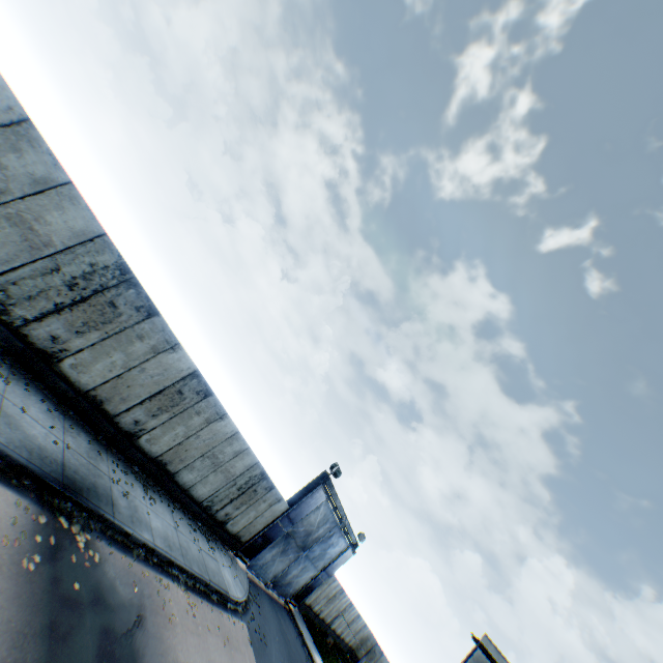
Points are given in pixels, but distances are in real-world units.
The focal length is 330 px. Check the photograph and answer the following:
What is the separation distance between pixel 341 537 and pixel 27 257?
24013 millimetres

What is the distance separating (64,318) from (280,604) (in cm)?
2220

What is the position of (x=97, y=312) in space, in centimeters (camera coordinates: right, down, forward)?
(-619, -51, 878)

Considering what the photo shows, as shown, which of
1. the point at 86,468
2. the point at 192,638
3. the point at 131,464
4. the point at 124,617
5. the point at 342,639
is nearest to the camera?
the point at 124,617

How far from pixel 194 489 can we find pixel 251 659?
6.27 metres

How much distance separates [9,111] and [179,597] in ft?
41.5

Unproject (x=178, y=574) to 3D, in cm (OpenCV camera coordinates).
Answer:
(-484, 769, 1050)

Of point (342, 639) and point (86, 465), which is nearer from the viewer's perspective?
point (86, 465)

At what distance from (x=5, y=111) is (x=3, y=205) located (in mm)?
1797

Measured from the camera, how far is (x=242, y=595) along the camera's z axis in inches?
574

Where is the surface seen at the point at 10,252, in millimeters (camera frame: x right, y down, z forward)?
(-7076, -1749, 7316)

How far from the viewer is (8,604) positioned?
4.91 m

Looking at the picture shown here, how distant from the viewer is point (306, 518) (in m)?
19.6

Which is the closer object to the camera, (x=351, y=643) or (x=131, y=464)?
(x=131, y=464)

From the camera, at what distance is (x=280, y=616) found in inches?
765

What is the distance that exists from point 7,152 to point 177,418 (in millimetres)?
8335

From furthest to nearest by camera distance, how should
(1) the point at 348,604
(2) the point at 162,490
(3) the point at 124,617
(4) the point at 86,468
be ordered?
(1) the point at 348,604
(2) the point at 162,490
(4) the point at 86,468
(3) the point at 124,617

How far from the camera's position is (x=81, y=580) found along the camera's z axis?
652 cm

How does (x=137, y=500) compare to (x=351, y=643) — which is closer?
(x=137, y=500)

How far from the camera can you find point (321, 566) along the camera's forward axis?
2377cm

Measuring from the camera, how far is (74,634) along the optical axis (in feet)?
18.6

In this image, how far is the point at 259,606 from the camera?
16.7m

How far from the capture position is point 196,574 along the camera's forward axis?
11227 mm
